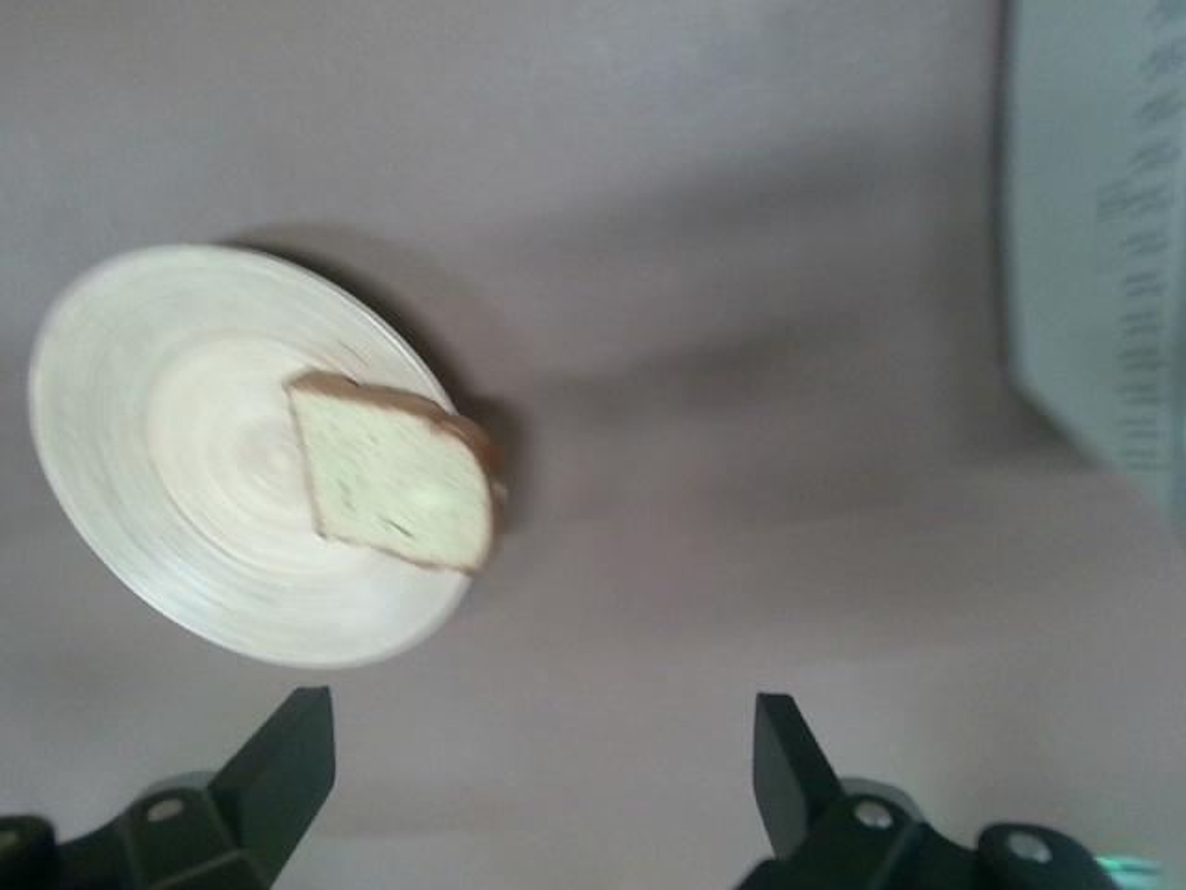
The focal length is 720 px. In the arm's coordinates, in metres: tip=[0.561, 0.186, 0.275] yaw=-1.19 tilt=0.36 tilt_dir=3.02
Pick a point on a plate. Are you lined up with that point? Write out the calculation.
Plate: at (167, 351)
Going straight down, the gripper lands at: (660, 347)
Error right in the image ≈ -0.312 m
Error up in the image ≈ -0.009 m
Image right, in the arm's axes = (cos(yaw), sin(yaw)) = (cos(-1.19), sin(-1.19)) = (0.372, -0.928)
Image up, in the arm's axes = (-sin(yaw), cos(yaw)) = (0.928, 0.372)
Move = error right × image right + error up × image up = -0.312 × (0.372, -0.928) + (-0.009) × (0.928, 0.372) = (-0.124, 0.286) m
New position = tip + move = (0.561, 0.186) + (-0.124, 0.286) = (0.437, 0.472) m
Length of the move = √((-0.124)² + 0.286²) = 0.312 m
Lined up (within 0.02 m)? 0.312 ≥ 0.02, so no
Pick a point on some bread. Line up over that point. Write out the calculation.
Bread: at (404, 477)
Going straight down, the gripper lands at: (660, 347)
Error right in the image ≈ -0.150 m
Error up in the image ≈ -0.075 m
Image right, in the arm's axes = (cos(yaw), sin(yaw)) = (cos(-1.19), sin(-1.19)) = (0.372, -0.928)
Image up, in the arm's axes = (-sin(yaw), cos(yaw)) = (0.928, 0.372)
Move = error right × image right + error up × image up = -0.150 × (0.372, -0.928) + (-0.075) × (0.928, 0.372) = (-0.125, 0.111) m
New position = tip + move = (0.561, 0.186) + (-0.125, 0.111) = (0.436, 0.297) m
Length of the move = √((-0.125)² + 0.111²) = 0.167 m
Already lined up (within 0.02 m)? 0.167 ≥ 0.02, so no
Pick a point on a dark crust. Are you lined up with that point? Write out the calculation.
Dark crust: at (441, 421)
Going straight down, the gripper lands at: (660, 347)
Error right in the image ≈ -0.119 m
Error up in the image ≈ -0.033 m
Image right, in the arm's axes = (cos(yaw), sin(yaw)) = (cos(-1.19), sin(-1.19)) = (0.372, -0.928)
Image up, in the arm's axes = (-sin(yaw), cos(yaw)) = (0.928, 0.372)
Move = error right × image right + error up × image up = -0.119 × (0.372, -0.928) + (-0.033) × (0.928, 0.372) = (-0.075, 0.098) m
New position = tip + move = (0.561, 0.186) + (-0.075, 0.098) = (0.486, 0.284) m
Length of the move = √((-0.075)² + 0.098²) = 0.123 m
Lined up (within 0.02 m)? 0.123 ≥ 0.02, so no
